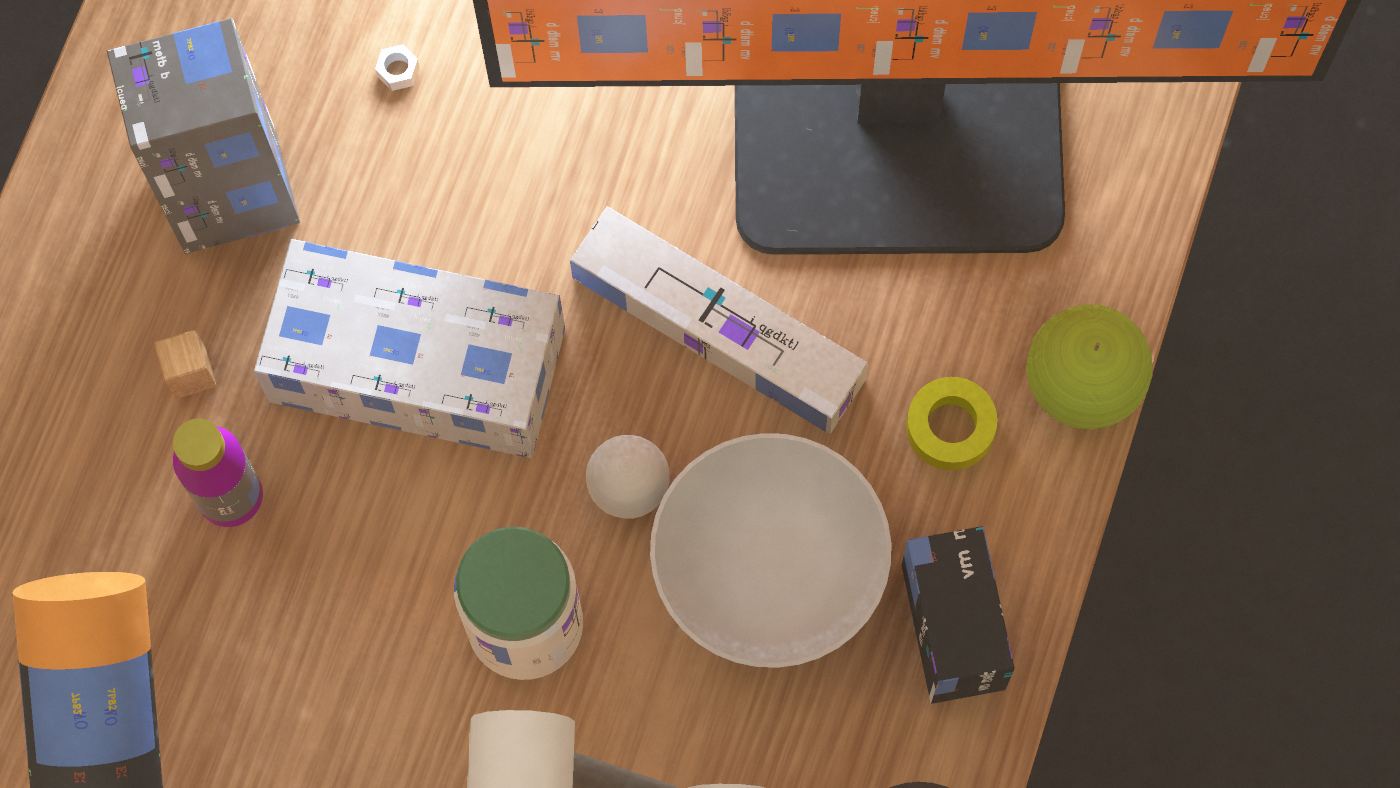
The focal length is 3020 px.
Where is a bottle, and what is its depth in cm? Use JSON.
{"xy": [216, 473], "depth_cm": 186.9}
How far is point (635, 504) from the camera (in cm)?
192.3
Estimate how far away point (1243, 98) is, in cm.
294.8
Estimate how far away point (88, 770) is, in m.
1.734
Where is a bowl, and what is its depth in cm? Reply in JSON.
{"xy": [770, 550], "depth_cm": 195.1}
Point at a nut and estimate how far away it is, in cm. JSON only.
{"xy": [395, 56], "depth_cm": 205.2}
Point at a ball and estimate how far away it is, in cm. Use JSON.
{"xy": [627, 476], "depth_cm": 191.6}
